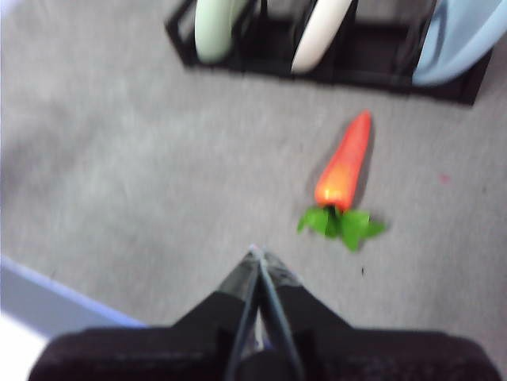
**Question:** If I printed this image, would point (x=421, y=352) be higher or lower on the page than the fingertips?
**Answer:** Lower.

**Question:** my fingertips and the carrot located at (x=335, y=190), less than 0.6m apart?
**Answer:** Yes.

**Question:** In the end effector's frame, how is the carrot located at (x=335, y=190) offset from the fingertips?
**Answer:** Right: 0.076m, down: 0.057m, forward: 0.216m.

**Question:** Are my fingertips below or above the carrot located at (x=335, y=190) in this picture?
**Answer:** Below.

